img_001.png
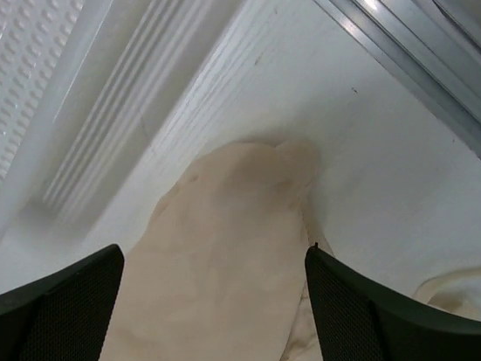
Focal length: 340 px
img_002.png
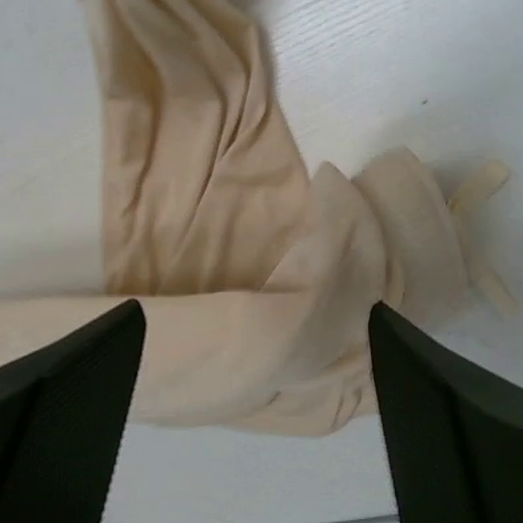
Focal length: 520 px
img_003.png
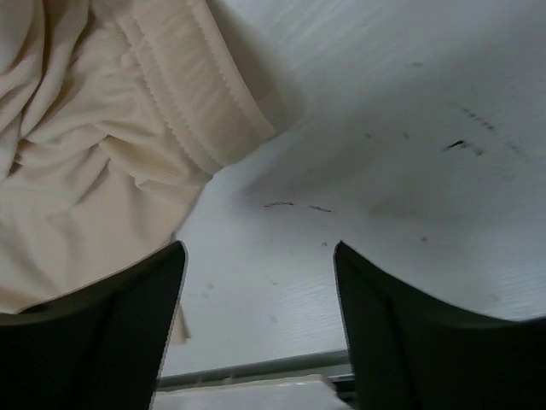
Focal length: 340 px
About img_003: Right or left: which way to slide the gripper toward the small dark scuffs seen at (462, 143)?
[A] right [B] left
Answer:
[A]
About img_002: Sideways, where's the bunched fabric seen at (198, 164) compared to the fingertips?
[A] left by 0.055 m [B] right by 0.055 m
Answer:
[A]
